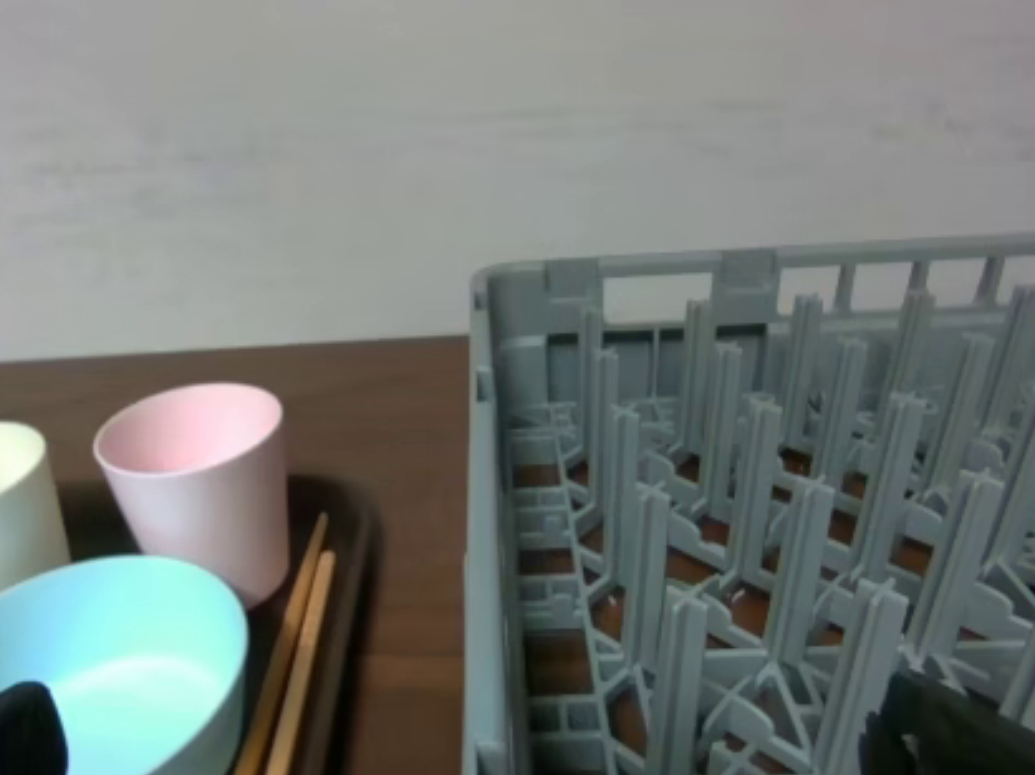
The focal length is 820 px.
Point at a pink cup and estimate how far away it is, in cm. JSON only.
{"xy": [193, 443], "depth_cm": 37.6}
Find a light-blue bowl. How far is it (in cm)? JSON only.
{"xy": [119, 629], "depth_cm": 33.5}
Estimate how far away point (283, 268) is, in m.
0.605
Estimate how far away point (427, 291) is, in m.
0.610
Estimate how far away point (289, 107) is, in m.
0.550
